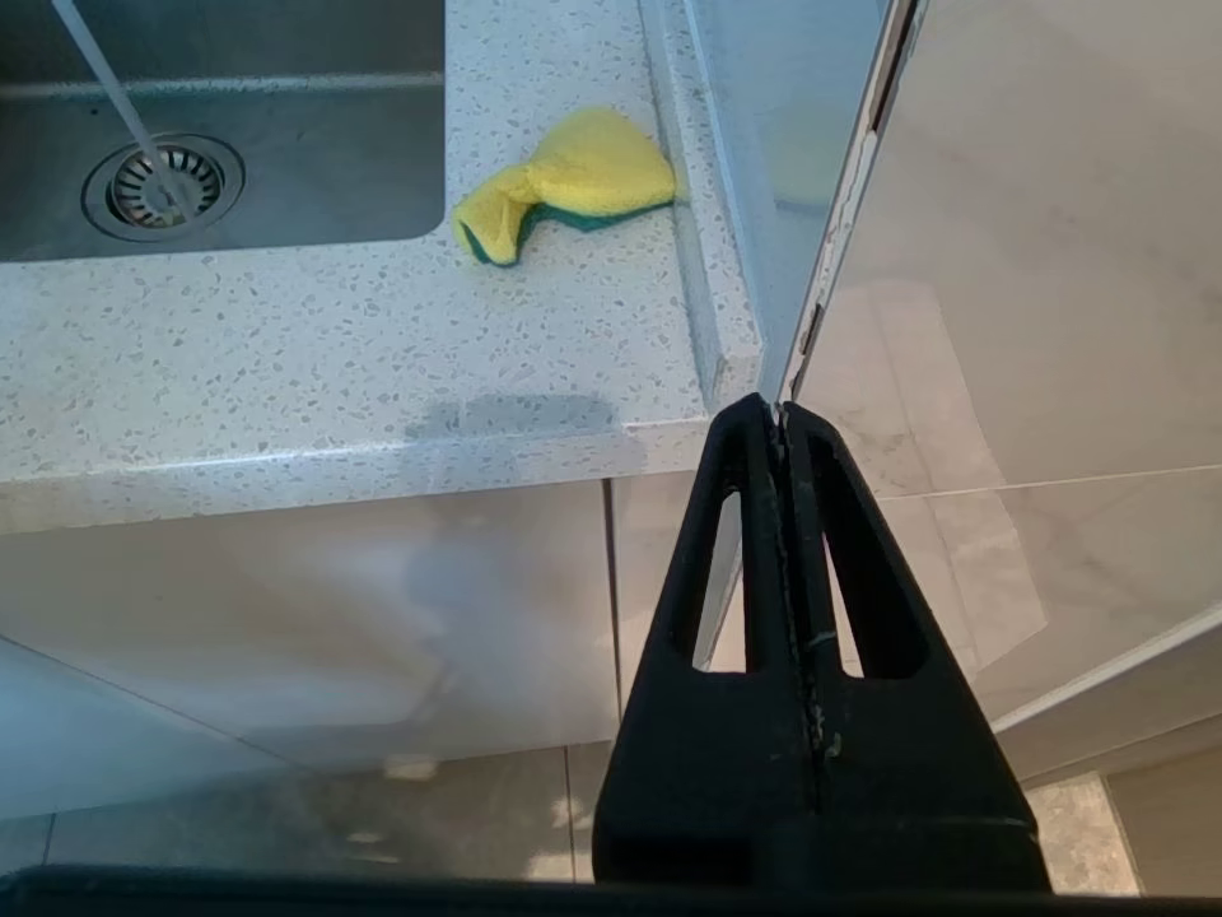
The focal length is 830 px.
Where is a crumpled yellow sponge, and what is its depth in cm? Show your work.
Position in the image: (570, 178)
Opposite edges: (451, 223), (656, 145)
Apparent span = √((656 - 451)² + (223 - 145)²) = 219 px
Actual span ≈ 10.4 cm
Distance = focal length × actual span / apparent span = 830 × 10.4 / 219 = 39.4 cm
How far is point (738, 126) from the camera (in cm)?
31.4
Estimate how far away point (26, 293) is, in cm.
34.4
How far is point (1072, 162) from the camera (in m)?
0.182
